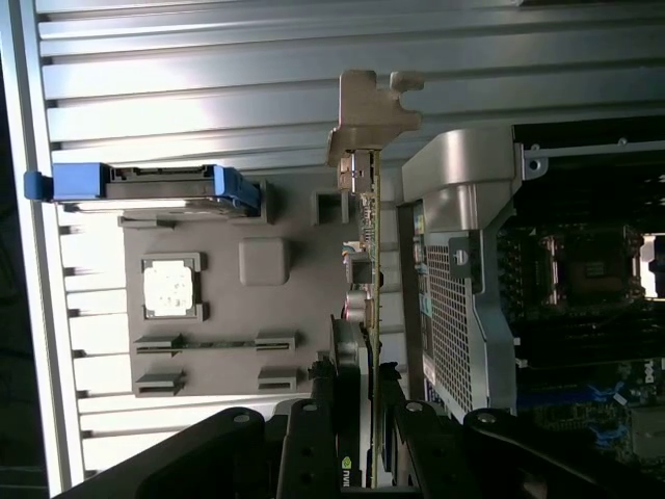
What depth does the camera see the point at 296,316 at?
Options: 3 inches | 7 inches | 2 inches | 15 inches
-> 15 inches
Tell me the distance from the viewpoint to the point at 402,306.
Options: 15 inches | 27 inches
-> 15 inches
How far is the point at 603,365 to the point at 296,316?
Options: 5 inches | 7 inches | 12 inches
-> 12 inches
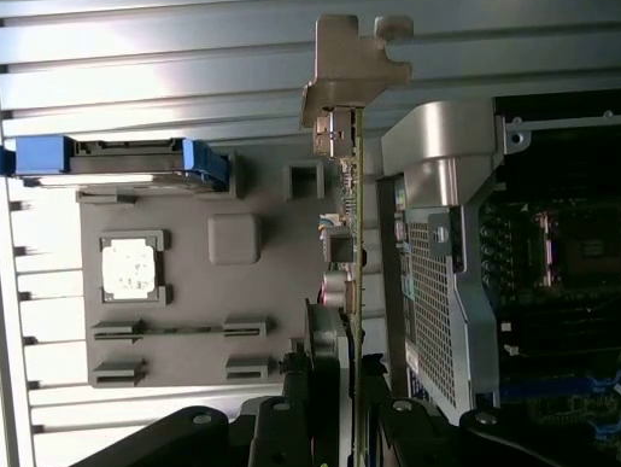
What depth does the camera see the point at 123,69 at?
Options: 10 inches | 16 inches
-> 16 inches
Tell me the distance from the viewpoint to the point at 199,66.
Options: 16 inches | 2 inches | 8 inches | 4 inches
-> 16 inches
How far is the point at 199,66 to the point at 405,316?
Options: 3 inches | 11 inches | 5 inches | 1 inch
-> 11 inches
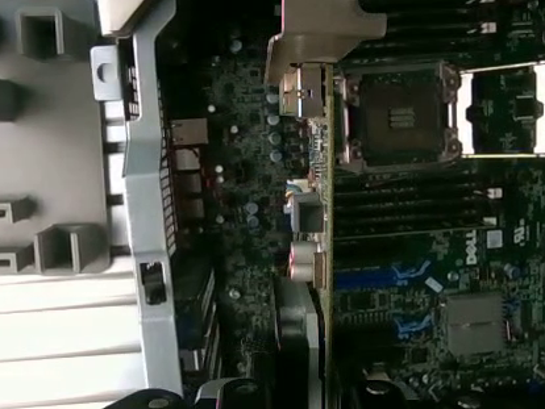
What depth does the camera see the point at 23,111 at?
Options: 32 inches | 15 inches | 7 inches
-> 15 inches
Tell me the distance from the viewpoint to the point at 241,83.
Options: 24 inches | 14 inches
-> 14 inches
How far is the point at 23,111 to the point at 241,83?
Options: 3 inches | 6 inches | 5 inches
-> 6 inches
